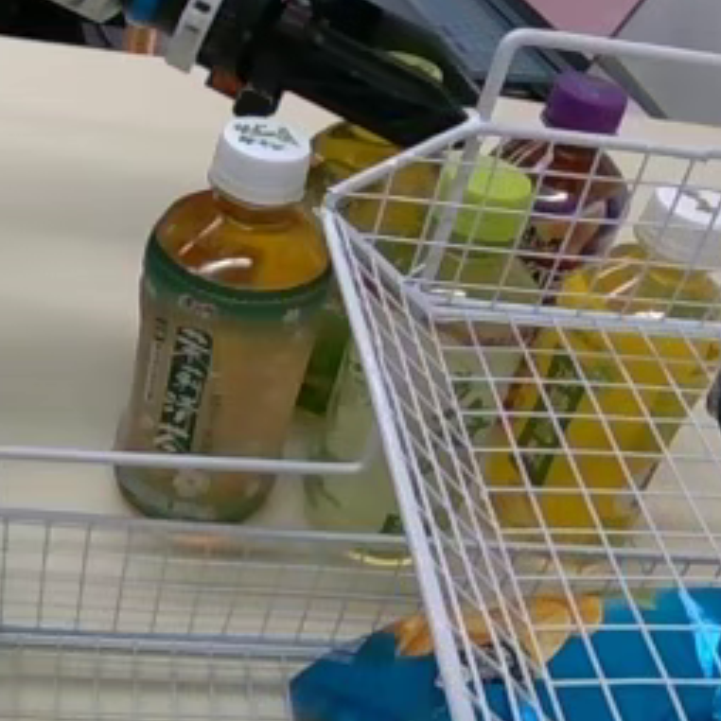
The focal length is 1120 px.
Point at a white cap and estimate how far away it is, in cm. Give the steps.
Pixel: (262, 157)
Endpoints: (216, 154), (308, 172)
Span in the image = sqrt((308 - 216)^2 + (172 - 154)^2) = 94 px
Real span: about 2.7 cm
Distance from the camera = focal length * real span / span in the image = 1120 * 2.7 / 94 = 32.2 cm
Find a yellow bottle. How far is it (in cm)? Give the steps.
Pixel: (603, 398)
Endpoints: (543, 526), (705, 195)
Span in the image = sqrt((705 - 543)^2 + (526 - 195)^2) = 369 px
Real span: about 12.4 cm
Distance from the camera = focal length * real span / span in the image = 1120 * 12.4 / 369 = 37.6 cm
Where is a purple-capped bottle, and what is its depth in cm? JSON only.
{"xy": [583, 109], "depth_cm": 38.6}
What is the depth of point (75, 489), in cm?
40.4
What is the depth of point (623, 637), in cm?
25.8
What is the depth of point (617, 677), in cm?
25.1
